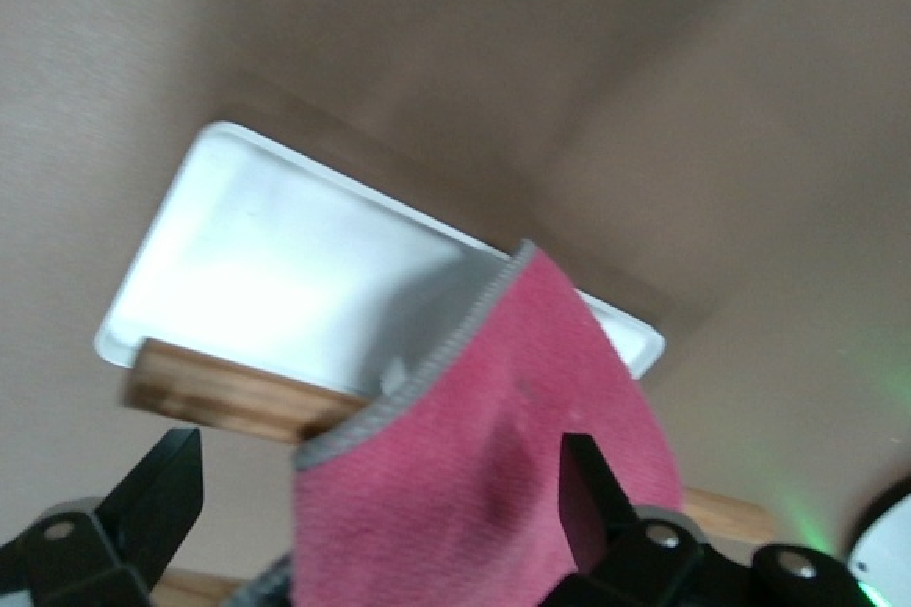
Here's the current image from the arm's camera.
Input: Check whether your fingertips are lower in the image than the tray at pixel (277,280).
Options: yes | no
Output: yes
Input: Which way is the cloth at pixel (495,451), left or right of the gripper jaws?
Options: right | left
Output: right
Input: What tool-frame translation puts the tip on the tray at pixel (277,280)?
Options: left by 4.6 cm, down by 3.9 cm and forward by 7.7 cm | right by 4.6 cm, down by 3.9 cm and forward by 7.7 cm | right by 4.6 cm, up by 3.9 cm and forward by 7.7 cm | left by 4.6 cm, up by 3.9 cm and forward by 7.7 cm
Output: left by 4.6 cm, up by 3.9 cm and forward by 7.7 cm
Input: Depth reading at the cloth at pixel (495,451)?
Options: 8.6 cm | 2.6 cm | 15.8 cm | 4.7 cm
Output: 15.8 cm
